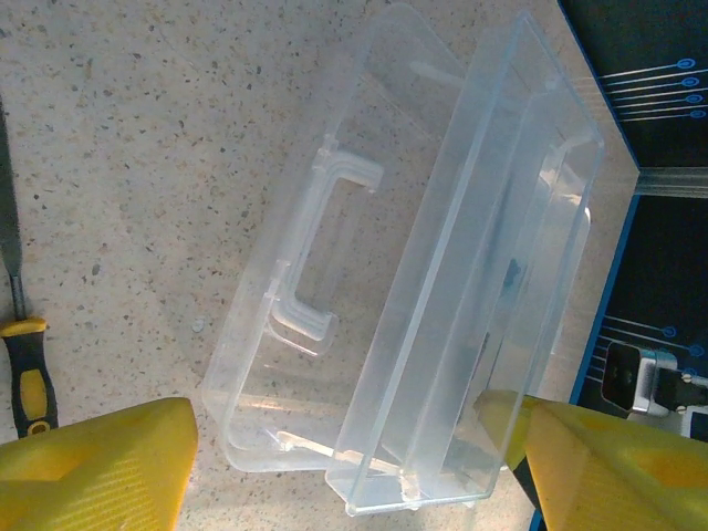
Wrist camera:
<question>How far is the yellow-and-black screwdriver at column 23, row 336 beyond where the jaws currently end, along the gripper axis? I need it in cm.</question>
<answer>8</answer>
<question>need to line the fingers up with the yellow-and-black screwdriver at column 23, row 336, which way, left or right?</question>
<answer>left</answer>
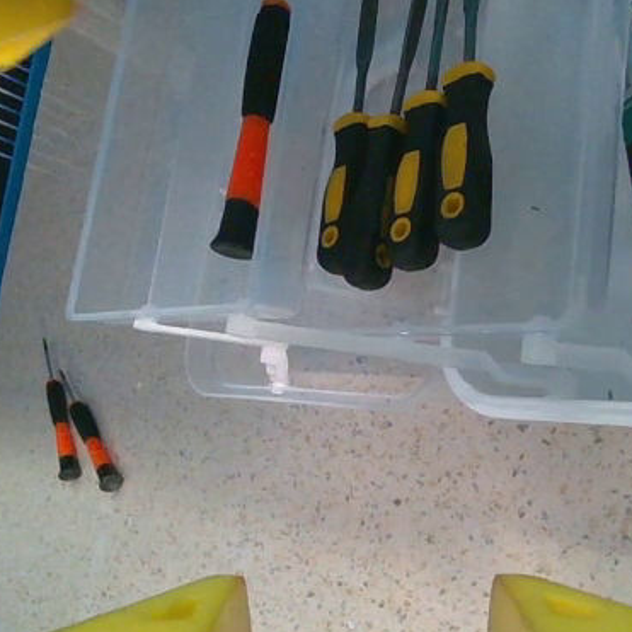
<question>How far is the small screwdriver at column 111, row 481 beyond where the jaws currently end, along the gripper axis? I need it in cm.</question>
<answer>31</answer>
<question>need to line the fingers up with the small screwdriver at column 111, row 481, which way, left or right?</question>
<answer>left</answer>
